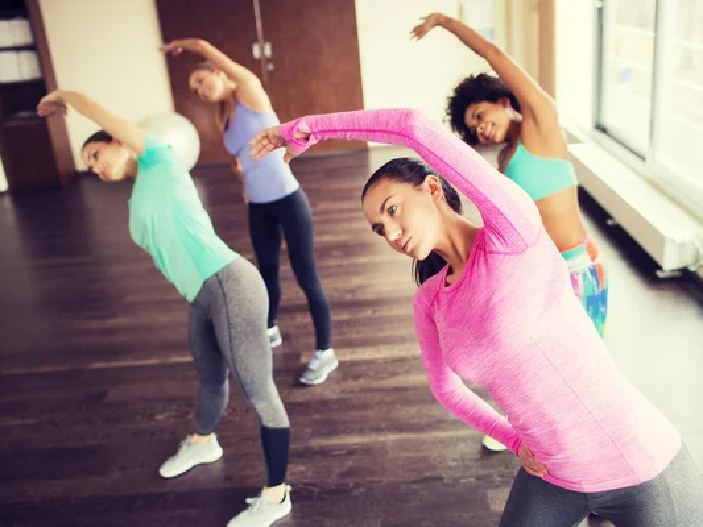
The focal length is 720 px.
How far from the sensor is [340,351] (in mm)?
3413

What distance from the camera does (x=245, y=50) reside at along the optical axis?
710 centimetres

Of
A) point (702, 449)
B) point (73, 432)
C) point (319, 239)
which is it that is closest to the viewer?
point (702, 449)

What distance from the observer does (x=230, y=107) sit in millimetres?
3003

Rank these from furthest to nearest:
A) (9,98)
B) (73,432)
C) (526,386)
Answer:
(9,98) → (73,432) → (526,386)

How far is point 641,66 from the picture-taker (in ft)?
17.9

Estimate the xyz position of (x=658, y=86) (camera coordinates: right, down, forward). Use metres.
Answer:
(1.98, -1.14, 4.58)

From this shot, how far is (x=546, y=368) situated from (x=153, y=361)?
2.66m

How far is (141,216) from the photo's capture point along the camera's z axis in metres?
2.11

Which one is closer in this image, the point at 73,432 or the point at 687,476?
the point at 687,476

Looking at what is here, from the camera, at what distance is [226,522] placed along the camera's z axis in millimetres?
2414

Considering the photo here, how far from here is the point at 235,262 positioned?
86.7 inches

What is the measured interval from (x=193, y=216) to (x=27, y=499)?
1.33 meters

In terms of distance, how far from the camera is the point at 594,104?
238 inches

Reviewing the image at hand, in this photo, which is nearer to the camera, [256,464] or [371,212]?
[371,212]

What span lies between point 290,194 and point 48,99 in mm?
1021

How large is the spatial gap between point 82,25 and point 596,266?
6420 millimetres

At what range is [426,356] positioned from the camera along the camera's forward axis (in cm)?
144

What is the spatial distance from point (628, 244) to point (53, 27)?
19.1 ft

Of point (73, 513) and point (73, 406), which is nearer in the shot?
point (73, 513)

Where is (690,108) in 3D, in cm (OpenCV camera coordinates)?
(240, -110, 505)

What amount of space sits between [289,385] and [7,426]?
3.98 feet

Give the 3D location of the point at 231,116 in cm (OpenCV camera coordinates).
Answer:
(-50, -61, 299)
